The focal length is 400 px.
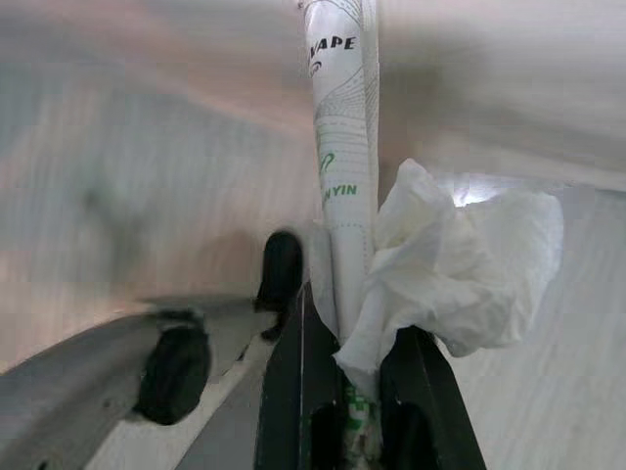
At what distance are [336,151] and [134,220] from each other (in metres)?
0.768

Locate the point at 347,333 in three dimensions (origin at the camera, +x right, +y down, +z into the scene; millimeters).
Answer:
(6, 19, 73)

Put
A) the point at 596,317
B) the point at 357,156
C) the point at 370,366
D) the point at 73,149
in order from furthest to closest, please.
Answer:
the point at 73,149, the point at 596,317, the point at 357,156, the point at 370,366

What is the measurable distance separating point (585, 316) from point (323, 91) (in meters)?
0.667

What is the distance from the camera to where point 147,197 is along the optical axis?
759 mm

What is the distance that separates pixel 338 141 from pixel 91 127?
34.49 inches

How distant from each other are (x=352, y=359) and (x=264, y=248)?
0.570 meters

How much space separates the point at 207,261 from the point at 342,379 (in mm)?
691

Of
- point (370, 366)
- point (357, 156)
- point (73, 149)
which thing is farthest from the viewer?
point (73, 149)

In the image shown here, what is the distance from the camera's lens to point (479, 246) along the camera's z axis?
82 mm

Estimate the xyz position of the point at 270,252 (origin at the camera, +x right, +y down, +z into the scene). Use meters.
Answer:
(-0.066, 0.036, 0.611)

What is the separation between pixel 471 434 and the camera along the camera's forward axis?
0.202ft

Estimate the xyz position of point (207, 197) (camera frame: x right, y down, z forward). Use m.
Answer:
(-0.191, -0.057, 0.715)

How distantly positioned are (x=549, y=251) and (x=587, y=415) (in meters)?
0.694

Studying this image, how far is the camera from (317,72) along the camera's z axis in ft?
0.353

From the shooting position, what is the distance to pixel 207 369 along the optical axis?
1.166 ft

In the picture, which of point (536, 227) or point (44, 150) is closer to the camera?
point (536, 227)

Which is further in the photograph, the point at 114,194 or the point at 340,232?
the point at 114,194

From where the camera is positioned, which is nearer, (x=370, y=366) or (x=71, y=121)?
(x=370, y=366)

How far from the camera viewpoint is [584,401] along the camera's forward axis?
60.3cm

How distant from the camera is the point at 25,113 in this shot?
2.900 feet

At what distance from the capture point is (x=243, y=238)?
0.699 m

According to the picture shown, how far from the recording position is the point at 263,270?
2.100 feet
